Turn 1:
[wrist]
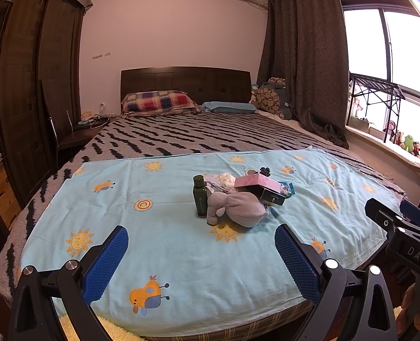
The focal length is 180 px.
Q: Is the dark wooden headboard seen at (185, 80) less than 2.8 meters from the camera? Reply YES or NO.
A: YES
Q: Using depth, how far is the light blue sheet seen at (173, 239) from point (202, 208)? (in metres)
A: About 0.09 meters.
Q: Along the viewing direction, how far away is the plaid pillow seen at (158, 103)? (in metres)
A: 1.44 meters, roughly.
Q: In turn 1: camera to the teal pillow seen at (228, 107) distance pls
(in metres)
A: The camera is 1.65 meters from the teal pillow seen at (228, 107).
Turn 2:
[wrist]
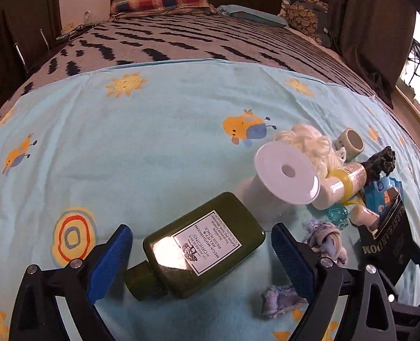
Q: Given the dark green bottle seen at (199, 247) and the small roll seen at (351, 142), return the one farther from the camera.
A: That would be the small roll.
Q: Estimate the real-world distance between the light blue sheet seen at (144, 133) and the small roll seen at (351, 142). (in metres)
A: 0.23 meters or so.
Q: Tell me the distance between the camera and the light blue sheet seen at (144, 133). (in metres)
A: It's about 0.16 meters away.
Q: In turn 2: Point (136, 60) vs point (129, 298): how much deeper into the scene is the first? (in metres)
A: Something like 0.20 meters.
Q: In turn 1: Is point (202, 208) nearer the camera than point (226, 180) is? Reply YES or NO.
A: YES
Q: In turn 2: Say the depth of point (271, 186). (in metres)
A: Its depth is about 0.10 meters.
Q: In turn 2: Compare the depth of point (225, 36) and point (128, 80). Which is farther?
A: Point (225, 36), I'd say.
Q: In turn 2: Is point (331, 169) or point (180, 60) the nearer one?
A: Point (331, 169) is closer.
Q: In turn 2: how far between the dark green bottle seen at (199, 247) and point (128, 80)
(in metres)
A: Looks like 0.25 meters.
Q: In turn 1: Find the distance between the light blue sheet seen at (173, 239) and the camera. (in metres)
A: The depth is 0.29 meters.
